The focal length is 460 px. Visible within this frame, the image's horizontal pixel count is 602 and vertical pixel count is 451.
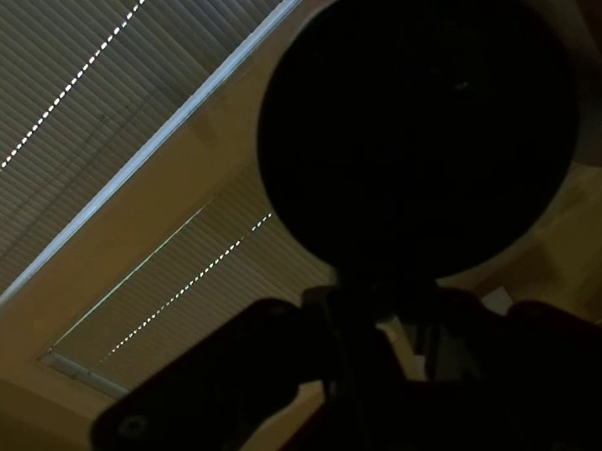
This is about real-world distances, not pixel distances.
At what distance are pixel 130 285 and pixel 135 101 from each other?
0.388 meters

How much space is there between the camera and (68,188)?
3.055 ft

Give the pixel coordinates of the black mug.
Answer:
(416, 138)

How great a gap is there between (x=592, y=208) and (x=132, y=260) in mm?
1142

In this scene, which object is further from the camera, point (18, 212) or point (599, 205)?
point (599, 205)

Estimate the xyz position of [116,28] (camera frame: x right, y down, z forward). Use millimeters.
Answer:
(-344, -367, 848)

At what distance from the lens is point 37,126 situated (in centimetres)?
87.8

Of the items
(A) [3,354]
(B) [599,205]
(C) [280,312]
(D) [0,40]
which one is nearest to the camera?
(C) [280,312]

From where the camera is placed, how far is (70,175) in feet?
3.029

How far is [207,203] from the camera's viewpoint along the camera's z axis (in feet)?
3.155

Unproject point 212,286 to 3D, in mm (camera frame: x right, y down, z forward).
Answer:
(-198, 136, 1016)

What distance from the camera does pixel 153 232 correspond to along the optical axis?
96.0 centimetres

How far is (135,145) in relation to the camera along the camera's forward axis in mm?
928

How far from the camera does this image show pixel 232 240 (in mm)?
992

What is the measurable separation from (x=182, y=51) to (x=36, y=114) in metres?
0.304

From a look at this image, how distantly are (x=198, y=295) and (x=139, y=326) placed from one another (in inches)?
5.88

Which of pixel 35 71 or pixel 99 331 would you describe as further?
pixel 99 331

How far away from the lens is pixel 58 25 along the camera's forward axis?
2.735 feet
